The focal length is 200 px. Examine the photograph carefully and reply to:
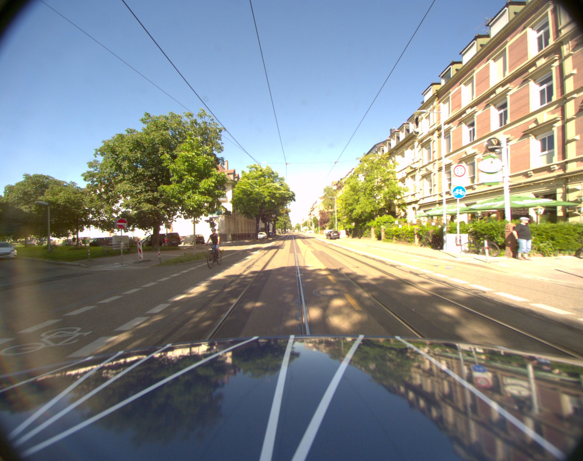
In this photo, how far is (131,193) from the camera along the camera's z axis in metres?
18.5

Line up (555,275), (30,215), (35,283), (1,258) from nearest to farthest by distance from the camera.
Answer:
(555,275) < (35,283) < (1,258) < (30,215)

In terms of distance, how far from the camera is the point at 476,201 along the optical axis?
1746 cm

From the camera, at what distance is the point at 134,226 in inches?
732

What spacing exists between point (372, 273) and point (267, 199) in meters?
23.5

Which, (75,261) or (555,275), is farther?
(75,261)

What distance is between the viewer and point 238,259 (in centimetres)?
1271

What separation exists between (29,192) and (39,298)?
96.2 ft

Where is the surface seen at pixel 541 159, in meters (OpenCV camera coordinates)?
(15.91, -4.69, 13.09)

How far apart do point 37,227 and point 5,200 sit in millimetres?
4159

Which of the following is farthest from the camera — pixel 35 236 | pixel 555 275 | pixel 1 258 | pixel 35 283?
pixel 35 236

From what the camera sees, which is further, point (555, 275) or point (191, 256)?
point (191, 256)

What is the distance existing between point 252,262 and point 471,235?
12.3 m

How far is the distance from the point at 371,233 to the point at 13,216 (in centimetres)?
4138

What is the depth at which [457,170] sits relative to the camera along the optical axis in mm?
9342

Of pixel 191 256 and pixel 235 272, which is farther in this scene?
pixel 191 256

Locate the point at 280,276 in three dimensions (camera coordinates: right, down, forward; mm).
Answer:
(-458, 1617, 7646)

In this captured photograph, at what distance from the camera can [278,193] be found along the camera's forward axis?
29.2 m

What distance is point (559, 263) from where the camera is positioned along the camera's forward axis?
8.34 meters

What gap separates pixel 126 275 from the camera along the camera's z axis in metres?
9.07

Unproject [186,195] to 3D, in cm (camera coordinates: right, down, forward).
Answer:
(-621, -220, 1196)

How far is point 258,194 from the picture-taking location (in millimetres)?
29701

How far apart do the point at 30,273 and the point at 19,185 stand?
23747 millimetres
